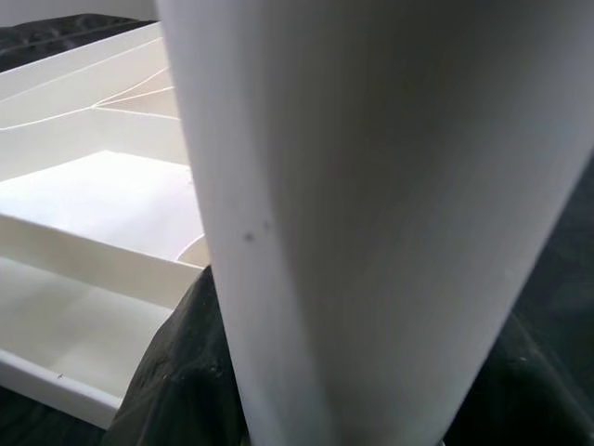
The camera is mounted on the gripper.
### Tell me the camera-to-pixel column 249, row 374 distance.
That's 61 mm.

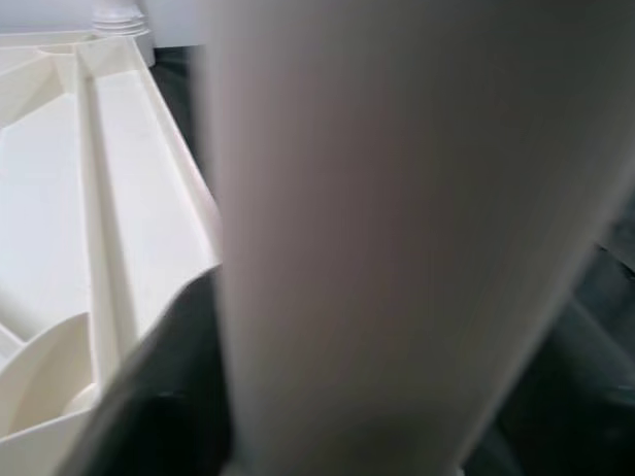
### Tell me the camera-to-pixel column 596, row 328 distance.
That's 64 mm.

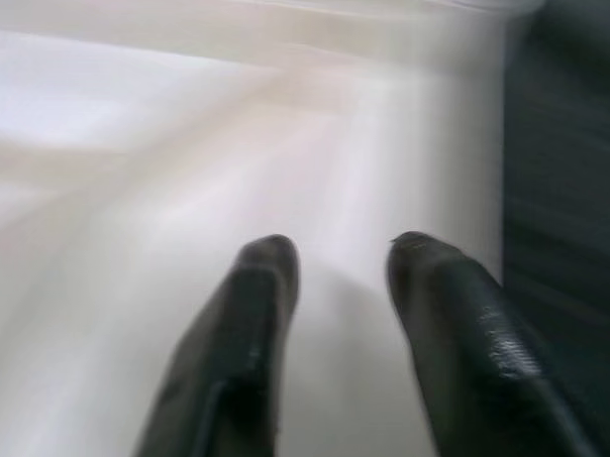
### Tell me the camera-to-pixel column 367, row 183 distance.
That's 141 mm.

